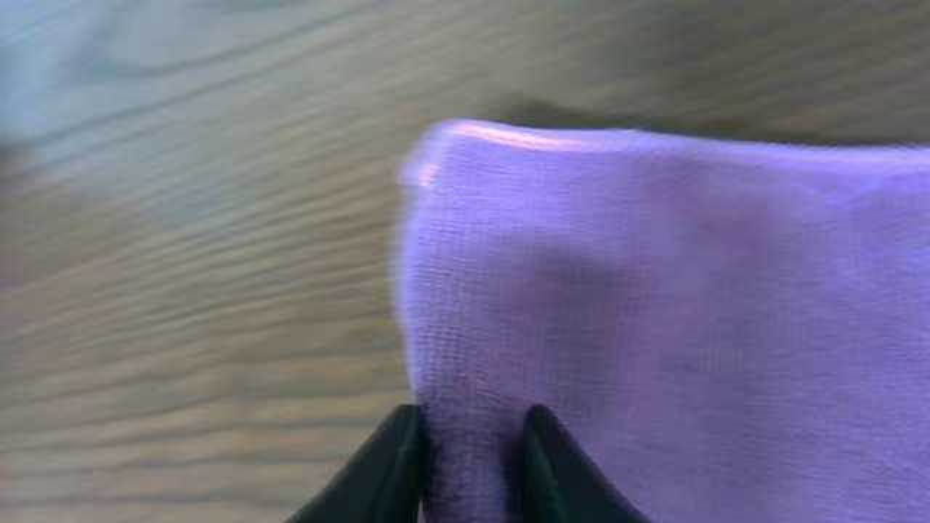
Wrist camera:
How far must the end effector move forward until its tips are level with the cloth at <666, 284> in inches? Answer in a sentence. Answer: The gripper's remaining advance to be level with the cloth is 1.3 inches.
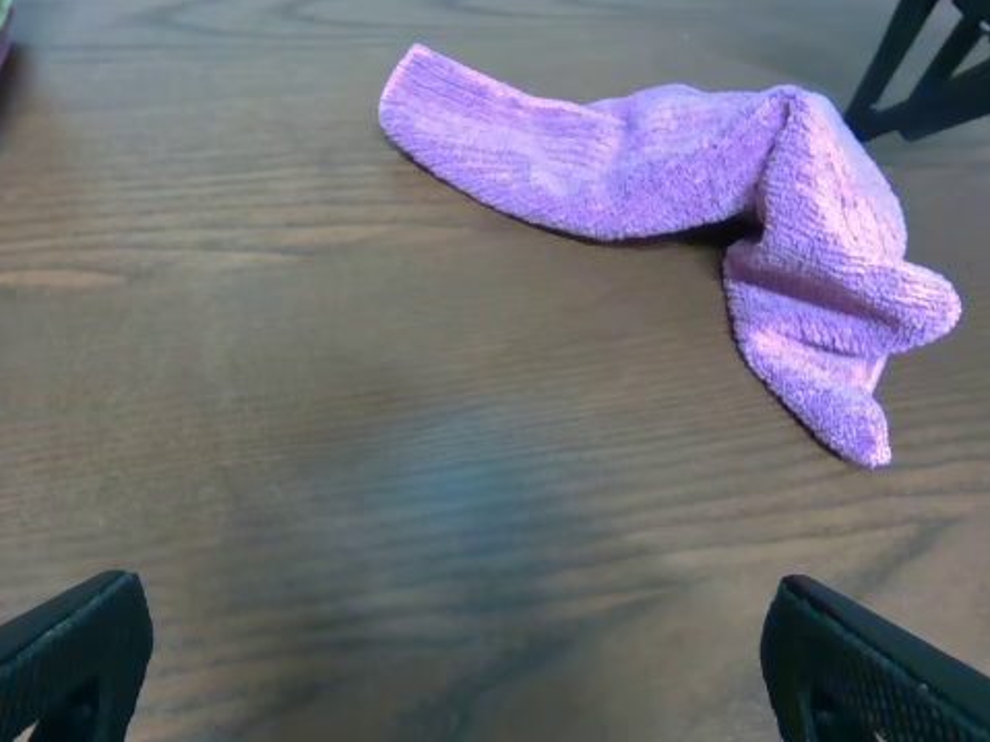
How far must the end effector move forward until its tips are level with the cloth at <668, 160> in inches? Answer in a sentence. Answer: The gripper's remaining advance to be level with the cloth at <668, 160> is 9.7 inches.
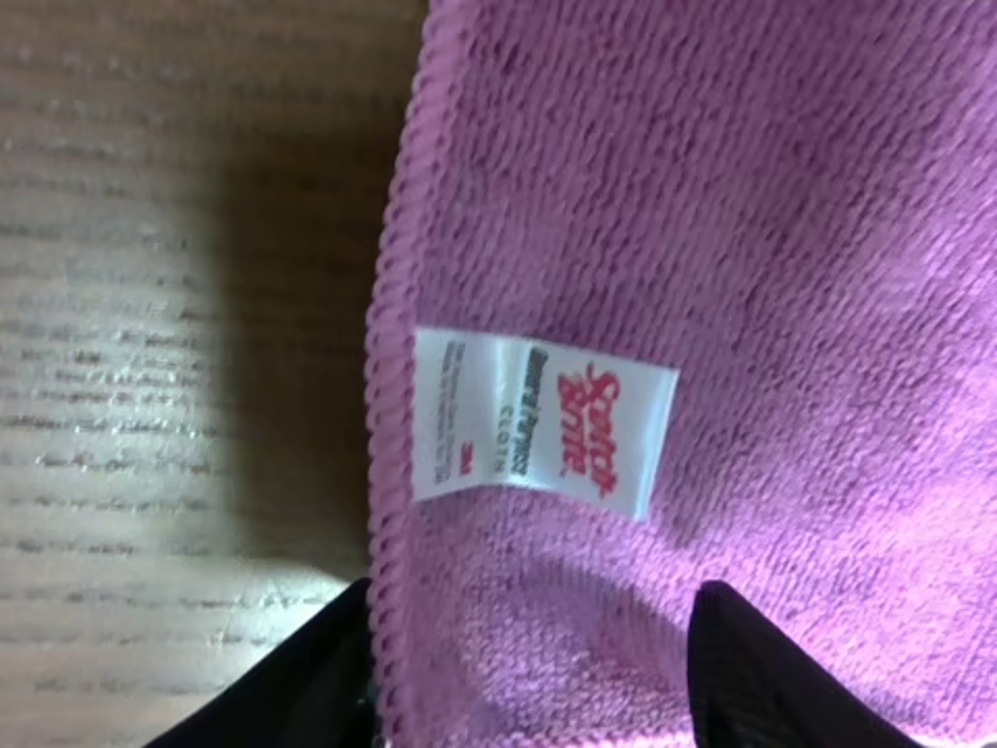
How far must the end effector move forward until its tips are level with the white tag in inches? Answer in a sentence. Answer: The gripper's remaining advance to be level with the white tag is 0.4 inches.
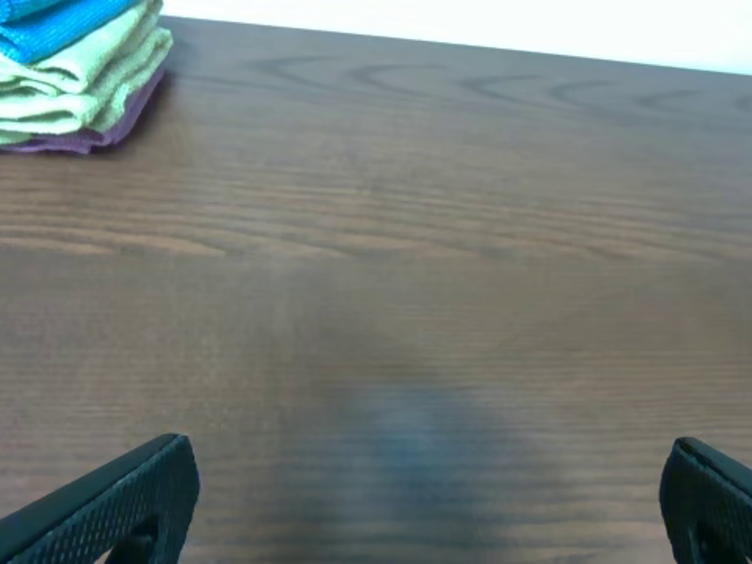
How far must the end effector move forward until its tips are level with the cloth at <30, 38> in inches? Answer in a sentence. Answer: The gripper's remaining advance to be level with the cloth at <30, 38> is 9.6 inches.
